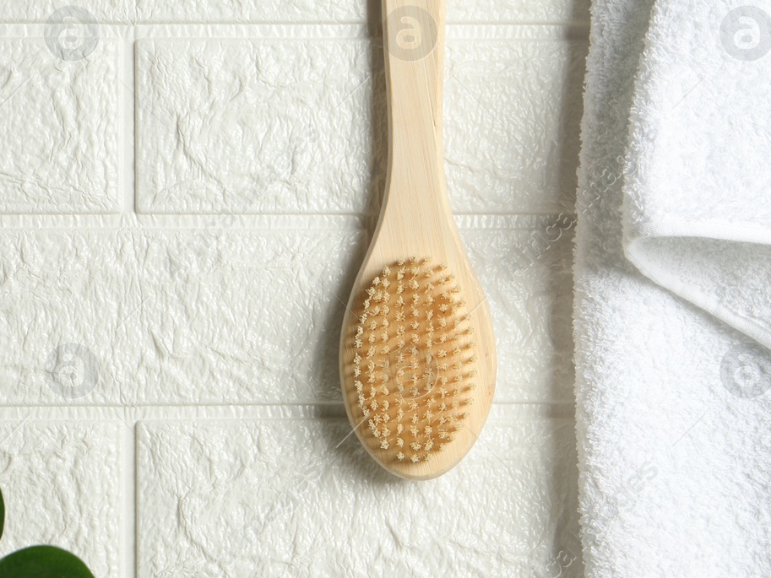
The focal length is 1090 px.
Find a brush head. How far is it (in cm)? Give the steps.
Position in the image: (410, 362)
Edge pixels: (403, 467), (416, 259)
Size in pixels = √((416 - 403)² + (467 - 259)²) = 208 px
Actual size ≈ 9.2 cm
Distance from the camera = focal length · actual size / size in pixels = 1090 · 9.2 / 208 = 48.2 cm
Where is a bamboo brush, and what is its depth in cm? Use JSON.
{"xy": [417, 251], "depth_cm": 48.8}
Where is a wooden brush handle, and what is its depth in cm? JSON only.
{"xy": [415, 67], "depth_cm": 48.5}
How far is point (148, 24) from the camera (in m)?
0.495
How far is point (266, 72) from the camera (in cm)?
49.6
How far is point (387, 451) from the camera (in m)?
0.483
